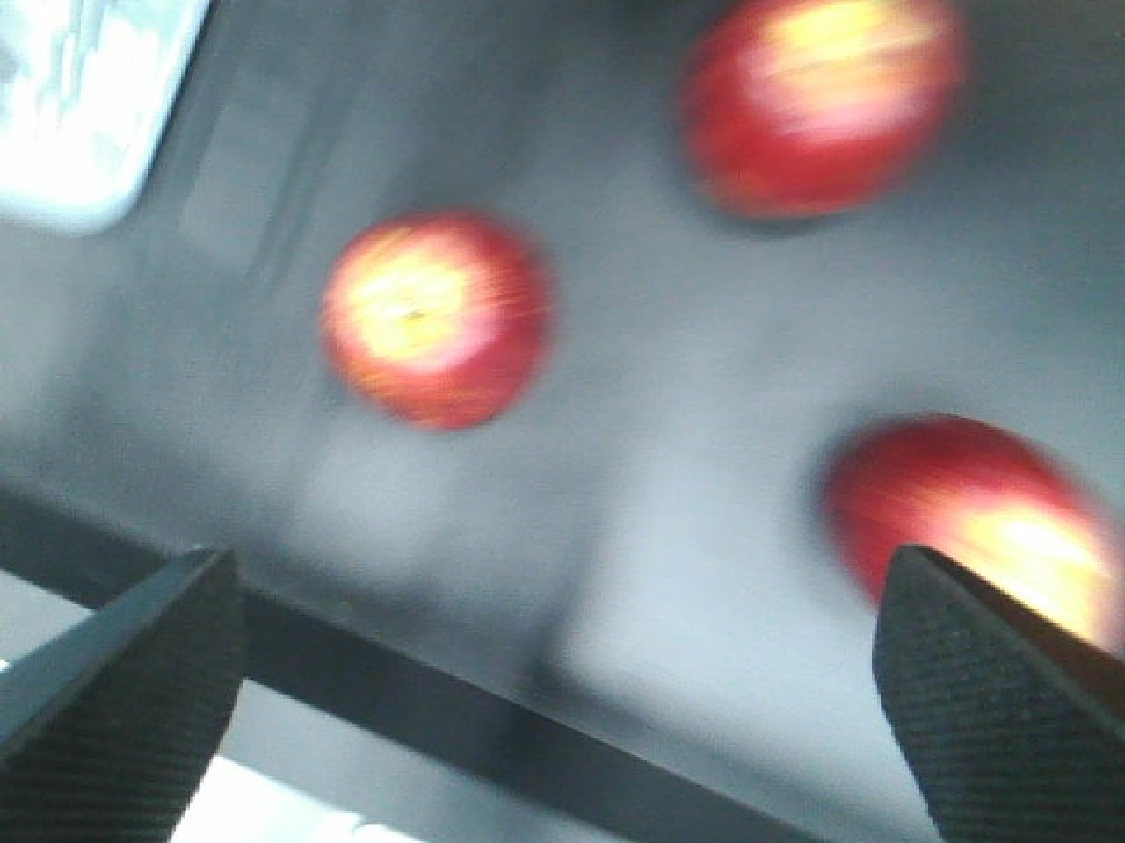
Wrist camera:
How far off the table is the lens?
31.1cm

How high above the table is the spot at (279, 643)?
2.5cm

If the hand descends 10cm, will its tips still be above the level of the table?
Yes

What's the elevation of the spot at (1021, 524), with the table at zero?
5.6cm

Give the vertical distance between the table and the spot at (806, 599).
0.0cm

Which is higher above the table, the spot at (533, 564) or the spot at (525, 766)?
The spot at (525, 766)

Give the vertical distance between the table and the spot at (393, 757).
5.2cm

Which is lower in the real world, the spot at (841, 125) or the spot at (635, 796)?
The spot at (635, 796)

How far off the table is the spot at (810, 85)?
5.0cm

